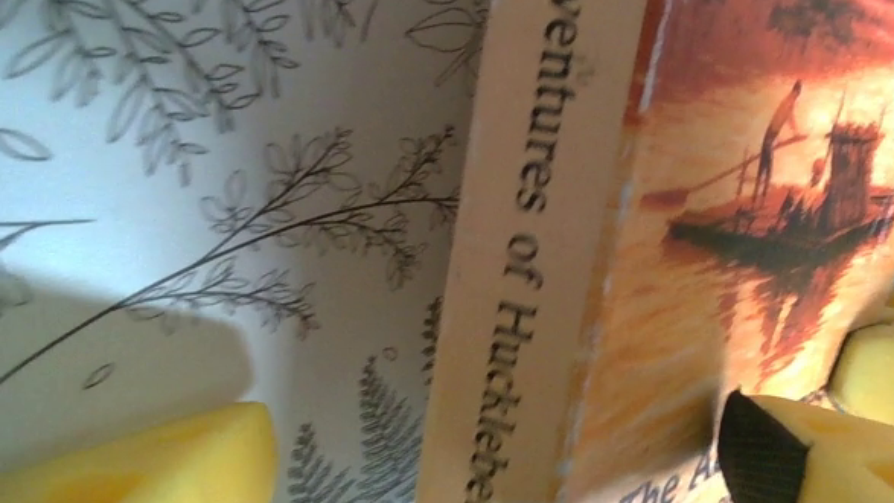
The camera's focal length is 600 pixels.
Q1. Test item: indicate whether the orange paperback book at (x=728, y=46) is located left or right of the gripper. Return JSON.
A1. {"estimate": "right"}

